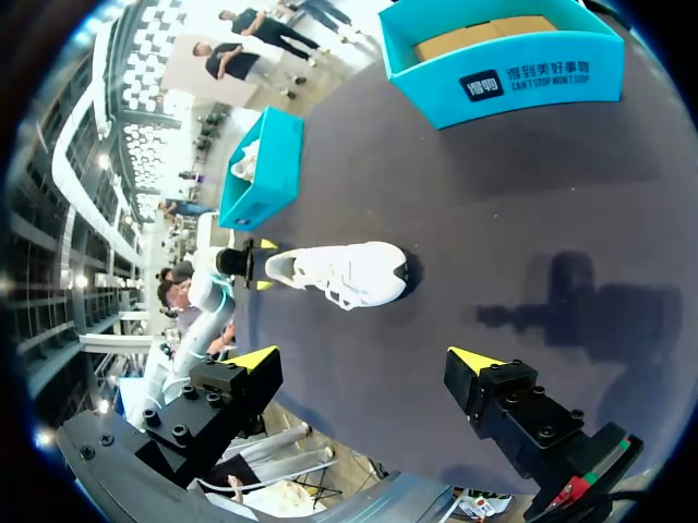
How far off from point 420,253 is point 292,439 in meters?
2.299

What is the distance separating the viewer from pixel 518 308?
0.247 meters

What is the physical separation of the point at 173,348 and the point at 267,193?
489.6cm

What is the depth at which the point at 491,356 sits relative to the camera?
26.5cm

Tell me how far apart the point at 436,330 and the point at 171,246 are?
8675mm

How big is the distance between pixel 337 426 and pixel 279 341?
306 millimetres

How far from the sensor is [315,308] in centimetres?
51.6

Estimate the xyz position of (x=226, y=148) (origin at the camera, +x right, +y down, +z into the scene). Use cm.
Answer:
(-347.7, -301.1, 445.5)

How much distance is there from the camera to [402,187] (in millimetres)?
375

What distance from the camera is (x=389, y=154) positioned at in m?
0.395

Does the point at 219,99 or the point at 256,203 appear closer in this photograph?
the point at 256,203

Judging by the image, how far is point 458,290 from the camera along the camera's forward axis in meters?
0.306

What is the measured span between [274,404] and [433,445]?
2.788m

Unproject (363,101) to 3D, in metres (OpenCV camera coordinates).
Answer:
(-0.001, -0.402, 0.450)

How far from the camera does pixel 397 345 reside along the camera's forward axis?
1.210ft

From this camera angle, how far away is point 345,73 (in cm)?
183.2

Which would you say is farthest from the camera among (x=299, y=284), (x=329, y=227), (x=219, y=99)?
(x=219, y=99)

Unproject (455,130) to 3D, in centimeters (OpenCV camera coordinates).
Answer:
(15.0, -22.7, 30.8)

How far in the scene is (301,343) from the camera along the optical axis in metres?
0.554

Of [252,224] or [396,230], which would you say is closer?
[396,230]

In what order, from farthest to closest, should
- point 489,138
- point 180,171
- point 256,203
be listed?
point 180,171, point 256,203, point 489,138

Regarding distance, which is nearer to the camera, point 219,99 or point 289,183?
point 289,183

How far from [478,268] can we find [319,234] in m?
0.358
